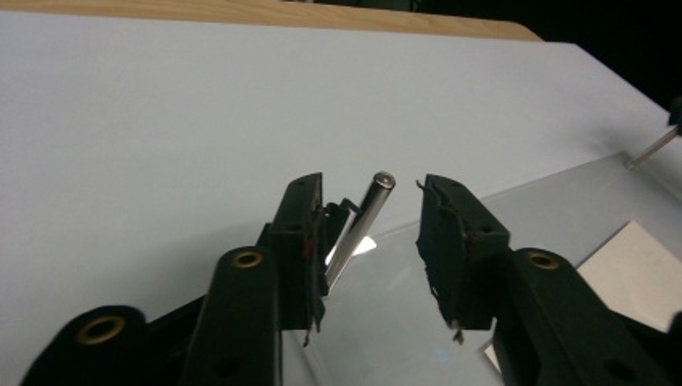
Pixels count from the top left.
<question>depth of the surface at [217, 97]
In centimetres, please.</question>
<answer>19.8cm</answer>
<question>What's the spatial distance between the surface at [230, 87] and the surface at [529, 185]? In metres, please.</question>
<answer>0.204m</answer>
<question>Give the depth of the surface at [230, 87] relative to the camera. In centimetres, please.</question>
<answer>20.6cm</answer>
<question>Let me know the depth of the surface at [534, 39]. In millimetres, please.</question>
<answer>519mm</answer>
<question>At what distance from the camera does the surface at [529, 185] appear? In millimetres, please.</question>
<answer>236mm</answer>
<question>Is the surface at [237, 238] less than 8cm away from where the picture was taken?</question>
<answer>No</answer>
